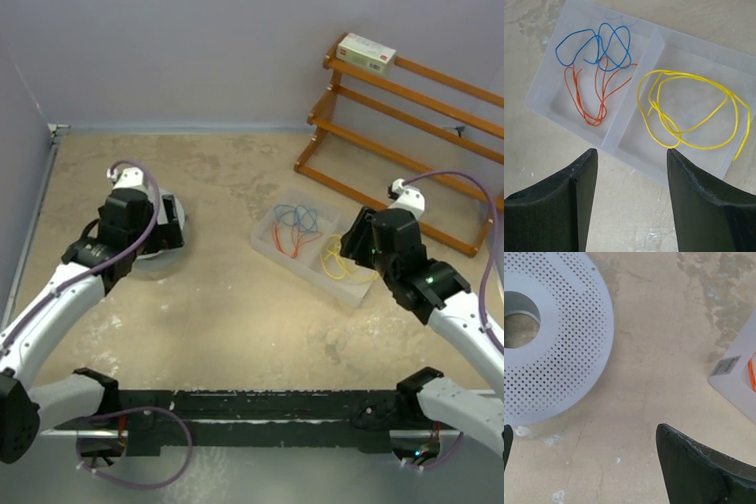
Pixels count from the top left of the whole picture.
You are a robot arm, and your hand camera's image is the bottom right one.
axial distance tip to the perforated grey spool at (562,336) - 11.1 cm
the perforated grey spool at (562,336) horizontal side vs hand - Left
